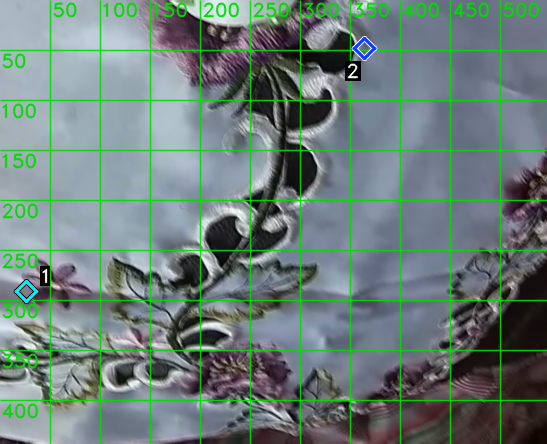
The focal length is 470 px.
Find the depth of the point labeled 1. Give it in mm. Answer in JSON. {"value_mm": 191}
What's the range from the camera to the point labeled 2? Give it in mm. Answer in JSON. {"value_mm": 148}
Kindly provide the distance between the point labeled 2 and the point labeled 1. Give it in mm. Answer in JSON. {"value_mm": 175}
